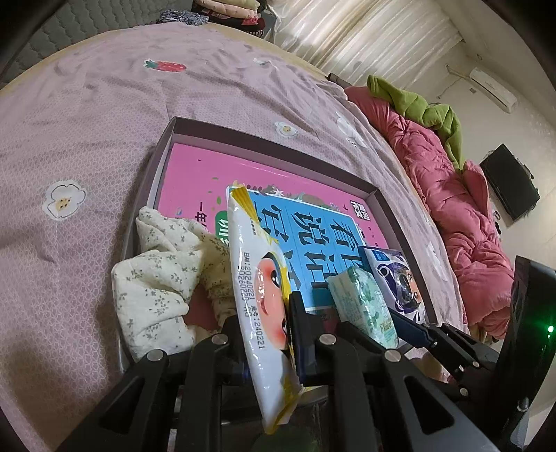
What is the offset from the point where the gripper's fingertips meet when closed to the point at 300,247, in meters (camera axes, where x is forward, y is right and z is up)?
(0.055, 0.021, 0.031)

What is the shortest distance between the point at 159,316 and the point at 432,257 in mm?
504

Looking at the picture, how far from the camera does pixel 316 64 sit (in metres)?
1.84

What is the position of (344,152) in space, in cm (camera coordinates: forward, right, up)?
(34.0, 12.1, 16.0)

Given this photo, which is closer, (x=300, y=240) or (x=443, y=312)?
(x=300, y=240)

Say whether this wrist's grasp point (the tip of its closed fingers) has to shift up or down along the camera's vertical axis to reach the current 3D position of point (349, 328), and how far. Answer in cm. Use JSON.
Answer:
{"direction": "down", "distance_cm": 2.6}

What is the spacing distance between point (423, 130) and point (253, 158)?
95.8cm

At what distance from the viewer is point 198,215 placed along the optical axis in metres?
0.15

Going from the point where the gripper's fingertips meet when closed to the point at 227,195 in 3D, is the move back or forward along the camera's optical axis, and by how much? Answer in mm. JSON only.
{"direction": "forward", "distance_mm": 47}

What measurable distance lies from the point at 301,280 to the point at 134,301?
12.4cm

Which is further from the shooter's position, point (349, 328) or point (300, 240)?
point (300, 240)

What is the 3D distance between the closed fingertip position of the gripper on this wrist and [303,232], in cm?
8.6

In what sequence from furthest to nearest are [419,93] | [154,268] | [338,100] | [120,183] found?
[419,93]
[338,100]
[120,183]
[154,268]

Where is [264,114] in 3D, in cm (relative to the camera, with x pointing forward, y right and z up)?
(27.9, -1.7, 19.2)

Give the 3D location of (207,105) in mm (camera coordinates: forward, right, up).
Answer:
(227, -89, 179)

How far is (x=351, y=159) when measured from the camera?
1.123ft

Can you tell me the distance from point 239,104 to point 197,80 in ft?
0.29

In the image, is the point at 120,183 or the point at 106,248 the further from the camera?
the point at 120,183

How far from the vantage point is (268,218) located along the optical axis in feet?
0.61

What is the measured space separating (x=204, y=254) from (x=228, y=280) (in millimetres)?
18

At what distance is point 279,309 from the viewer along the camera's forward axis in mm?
91

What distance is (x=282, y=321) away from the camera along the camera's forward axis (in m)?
0.09

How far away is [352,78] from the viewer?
200.7 cm

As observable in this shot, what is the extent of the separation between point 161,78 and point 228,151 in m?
0.19

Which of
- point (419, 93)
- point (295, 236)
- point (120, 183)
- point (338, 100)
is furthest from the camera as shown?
point (419, 93)

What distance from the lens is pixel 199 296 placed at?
118 mm

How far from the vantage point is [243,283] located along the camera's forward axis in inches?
3.22
